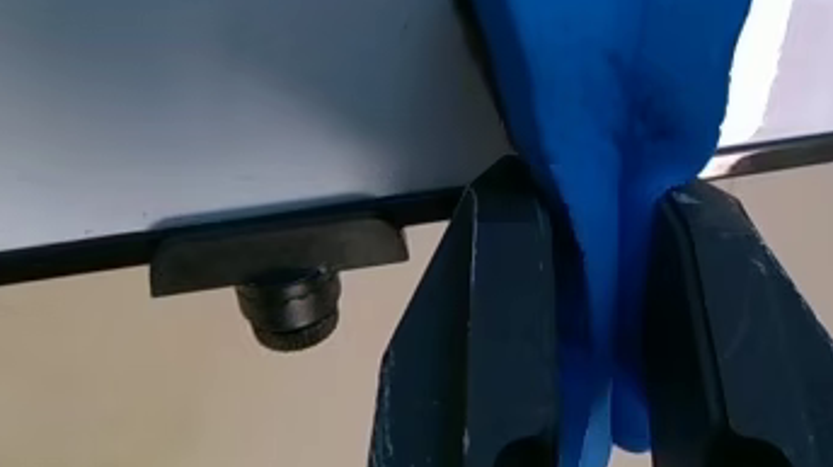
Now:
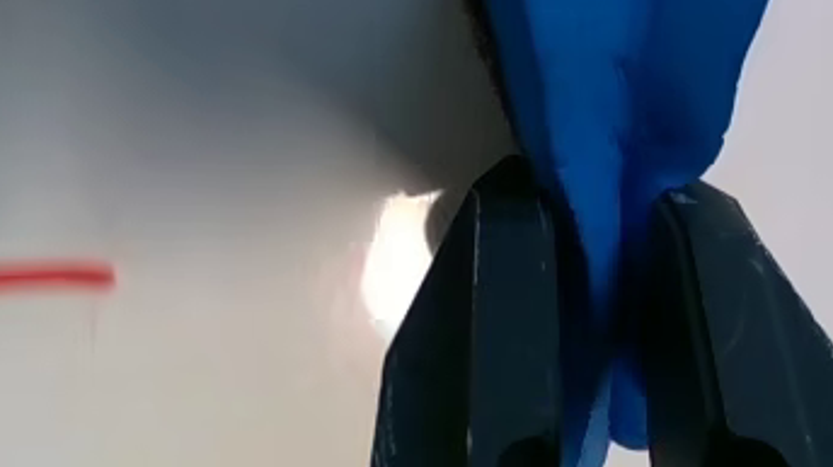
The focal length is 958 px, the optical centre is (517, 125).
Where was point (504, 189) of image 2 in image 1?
on the gripper
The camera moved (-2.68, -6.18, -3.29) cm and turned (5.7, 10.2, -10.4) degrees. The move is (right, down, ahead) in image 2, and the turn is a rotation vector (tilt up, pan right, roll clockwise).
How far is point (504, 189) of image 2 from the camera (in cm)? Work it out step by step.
In image 1: it moves with the camera, so can't triangulate
Depth by eye ≈ 11.2 cm
